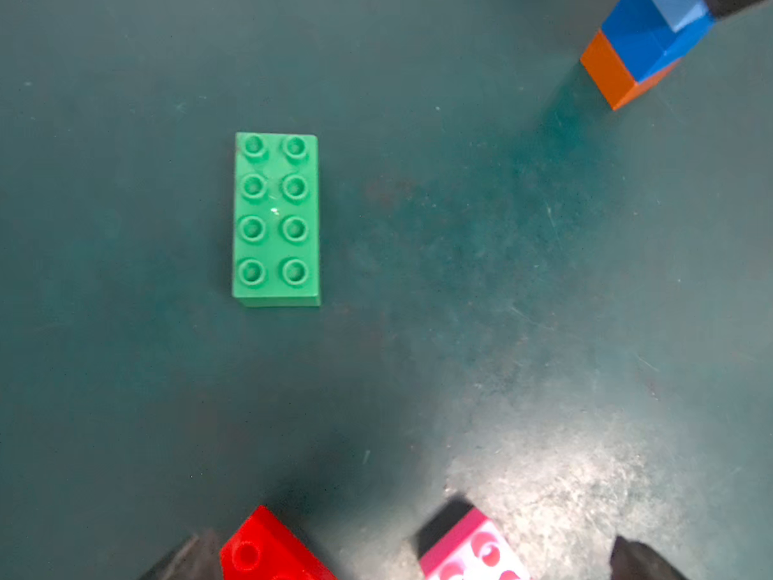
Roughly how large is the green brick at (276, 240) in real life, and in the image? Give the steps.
Real span: about 6.5 cm
Opposite edges: (276, 134), (276, 306)
Apparent span = 306 - 134 = 172 px
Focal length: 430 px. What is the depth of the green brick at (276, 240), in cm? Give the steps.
Depth = focal length * real span / apparent span = 430 * 6.5 / 172 = 16.2 cm
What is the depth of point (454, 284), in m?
0.190
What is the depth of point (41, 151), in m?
0.176
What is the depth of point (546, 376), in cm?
18.9
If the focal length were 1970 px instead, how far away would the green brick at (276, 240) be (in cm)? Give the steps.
Depth = focal length * real span / apparent span = 1970 * 6.5 / 172 = 74.4 cm
